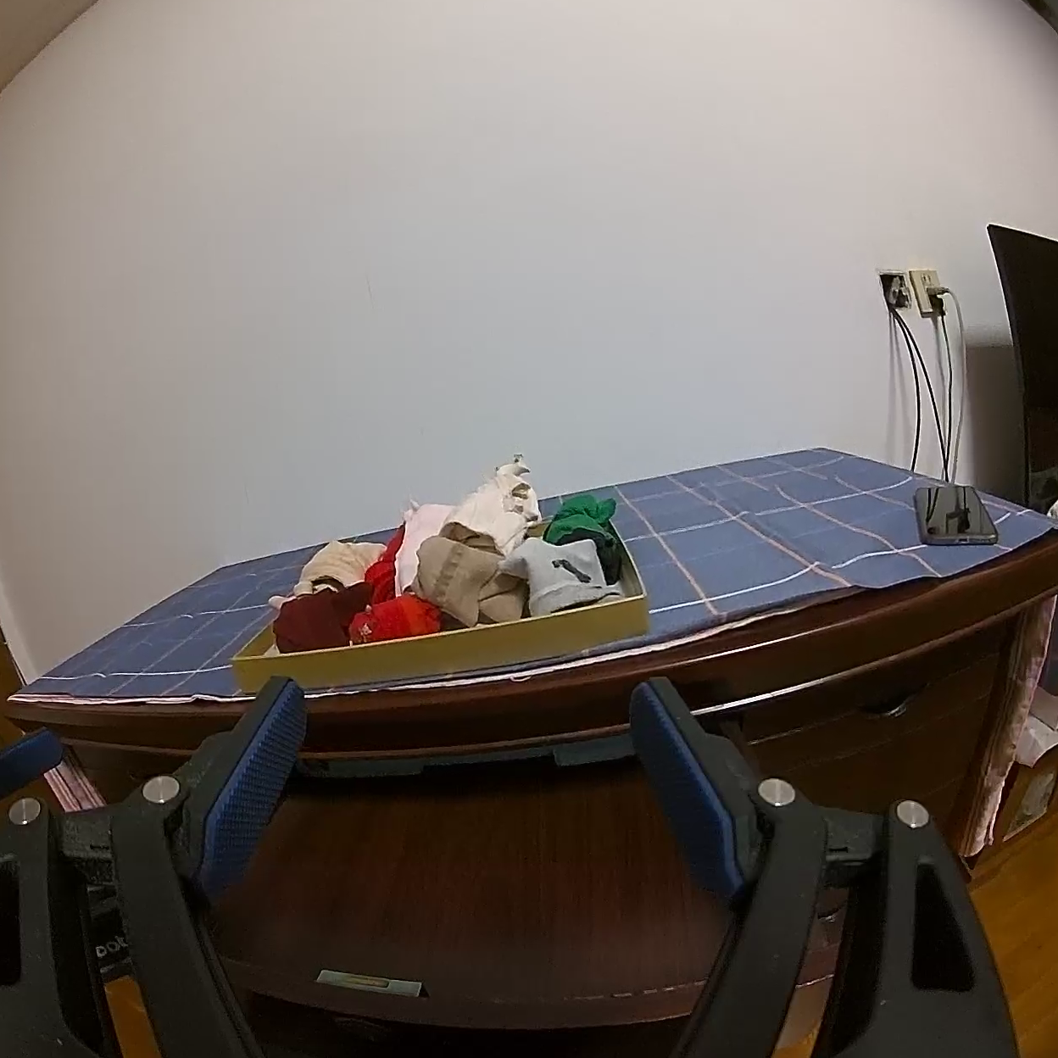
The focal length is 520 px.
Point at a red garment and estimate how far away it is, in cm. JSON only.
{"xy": [405, 617], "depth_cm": 36.3}
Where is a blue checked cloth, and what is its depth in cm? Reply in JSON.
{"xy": [735, 540], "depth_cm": 42.8}
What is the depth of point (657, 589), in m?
0.37
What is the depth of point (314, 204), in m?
0.75
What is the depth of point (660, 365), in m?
0.75
